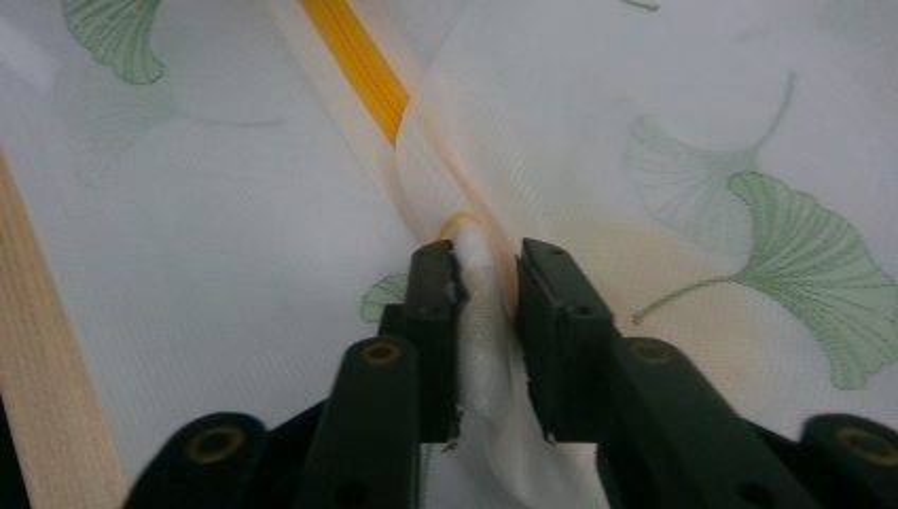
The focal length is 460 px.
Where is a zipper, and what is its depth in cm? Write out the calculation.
Position in the image: (363, 73)
Opposite edges: (343, 75), (380, 50)
Span in pixels = sqrt((380 - 343)**2 + (75 - 50)**2) = 45 px
True span ~ 1.3 cm
Depth = focal length * true span / span in pixels = 460 * 1.3 / 45 = 13.3 cm
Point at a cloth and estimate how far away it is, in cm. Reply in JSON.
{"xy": [481, 350], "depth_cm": 8.6}
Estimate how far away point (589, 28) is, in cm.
14.0
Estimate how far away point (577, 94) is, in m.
0.132
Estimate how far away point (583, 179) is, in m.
0.124
